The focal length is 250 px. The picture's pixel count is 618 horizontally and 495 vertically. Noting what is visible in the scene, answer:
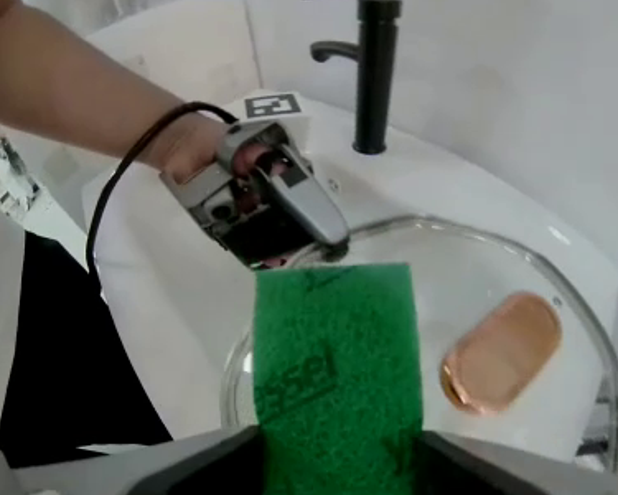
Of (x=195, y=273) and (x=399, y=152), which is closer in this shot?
(x=195, y=273)

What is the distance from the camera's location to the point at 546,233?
0.659 feet

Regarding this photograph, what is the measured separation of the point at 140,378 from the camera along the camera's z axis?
174 millimetres

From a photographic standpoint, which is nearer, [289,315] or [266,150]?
[289,315]

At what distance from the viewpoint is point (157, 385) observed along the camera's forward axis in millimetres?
168

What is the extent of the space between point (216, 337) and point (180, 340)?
3.5cm

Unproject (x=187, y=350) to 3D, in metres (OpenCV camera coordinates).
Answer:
(-0.102, 0.080, 0.183)

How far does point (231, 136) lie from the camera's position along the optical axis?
20.6 centimetres

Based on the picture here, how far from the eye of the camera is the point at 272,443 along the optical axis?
83 mm

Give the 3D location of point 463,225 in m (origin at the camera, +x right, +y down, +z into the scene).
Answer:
(0.150, -0.027, 0.218)

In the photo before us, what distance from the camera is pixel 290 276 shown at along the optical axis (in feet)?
0.36

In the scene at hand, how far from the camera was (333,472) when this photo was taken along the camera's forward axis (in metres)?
0.07

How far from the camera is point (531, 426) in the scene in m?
0.11

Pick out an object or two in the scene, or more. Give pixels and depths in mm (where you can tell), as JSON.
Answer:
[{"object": "lid", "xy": [538, 271], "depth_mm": 176}, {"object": "sponge", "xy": [340, 413], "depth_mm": 85}, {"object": "black faucet", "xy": [373, 55]}, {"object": "knob", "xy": [501, 352]}]

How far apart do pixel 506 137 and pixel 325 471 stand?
0.35m

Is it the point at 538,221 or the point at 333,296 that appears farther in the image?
the point at 538,221

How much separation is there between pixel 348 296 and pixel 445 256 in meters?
0.15

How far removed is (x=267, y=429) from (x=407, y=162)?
30.7cm
